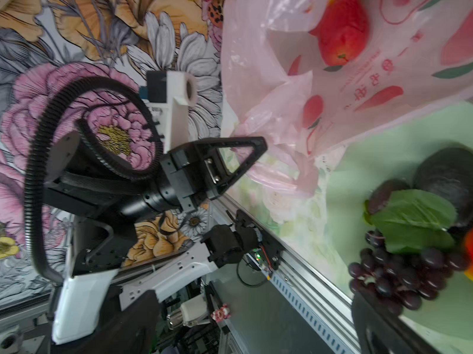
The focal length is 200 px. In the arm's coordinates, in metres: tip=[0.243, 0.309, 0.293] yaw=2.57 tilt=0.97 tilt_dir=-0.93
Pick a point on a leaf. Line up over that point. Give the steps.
Leaf: pixel (415, 220)
Where the gripper would land: (410, 213)
Gap right in the image ≈ 0.005 m
Gap up in the image ≈ -0.006 m
Image right, in the arm's axes = (cos(yaw), sin(yaw)) = (cos(2.57), sin(2.57)) = (-0.841, 0.541)
Image up, in the arm's axes = (-sin(yaw), cos(yaw)) = (-0.541, -0.841)
Move = gap right × image right + gap up × image up = 0.005 × (-0.841, 0.541) + (-0.006) × (-0.541, -0.841) = (-0.001, 0.008) m
Target = tip + move = (0.243, 0.309) + (-0.001, 0.008) = (0.242, 0.317) m
Length of the move = √((-0.001)² + 0.008²) = 0.008 m
Lined up to begin with (within 0.02 m)? 0.008 < 0.02, so yes
